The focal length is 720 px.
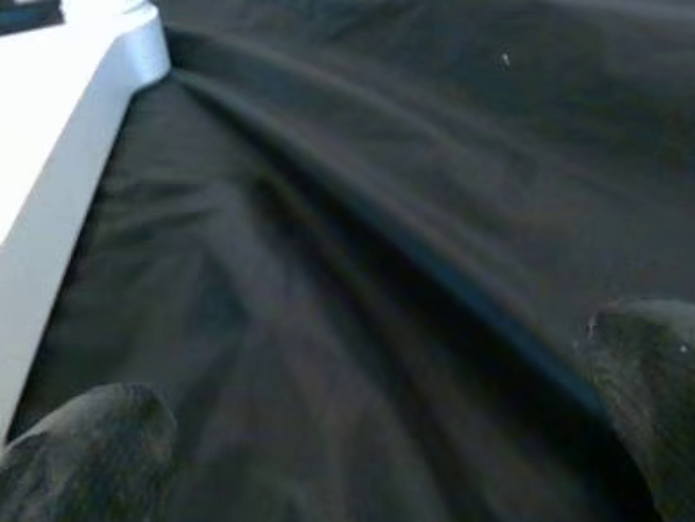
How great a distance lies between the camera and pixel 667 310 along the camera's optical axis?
0.302 feet

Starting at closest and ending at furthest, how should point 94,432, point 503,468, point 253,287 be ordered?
point 94,432 < point 503,468 < point 253,287

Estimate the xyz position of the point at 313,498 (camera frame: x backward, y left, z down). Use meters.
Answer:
(-0.145, 0.007, 0.049)

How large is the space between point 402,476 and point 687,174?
0.492 ft

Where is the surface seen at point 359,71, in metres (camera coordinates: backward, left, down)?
(-0.349, -0.006, -0.091)

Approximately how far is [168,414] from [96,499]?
1.00 inches

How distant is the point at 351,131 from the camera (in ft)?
0.940

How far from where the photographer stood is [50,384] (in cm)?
19.0

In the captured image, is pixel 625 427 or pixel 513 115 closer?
pixel 625 427

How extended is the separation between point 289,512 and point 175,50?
0.331 meters

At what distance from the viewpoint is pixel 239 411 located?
0.170 meters

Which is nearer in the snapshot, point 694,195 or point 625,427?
point 625,427

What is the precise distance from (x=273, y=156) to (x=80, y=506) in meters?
0.223

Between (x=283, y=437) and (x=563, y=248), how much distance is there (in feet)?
0.314

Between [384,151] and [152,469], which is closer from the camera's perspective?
[152,469]

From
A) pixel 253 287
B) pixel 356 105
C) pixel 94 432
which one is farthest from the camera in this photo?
pixel 356 105

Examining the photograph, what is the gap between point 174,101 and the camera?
35.1 cm

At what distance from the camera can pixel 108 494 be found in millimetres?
75

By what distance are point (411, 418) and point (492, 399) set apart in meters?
0.019

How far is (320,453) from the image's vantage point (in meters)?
0.155

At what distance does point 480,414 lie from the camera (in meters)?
0.159

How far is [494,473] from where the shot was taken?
0.477 ft

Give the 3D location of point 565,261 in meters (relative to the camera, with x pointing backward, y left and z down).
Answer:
(-0.197, -0.059, 0.000)
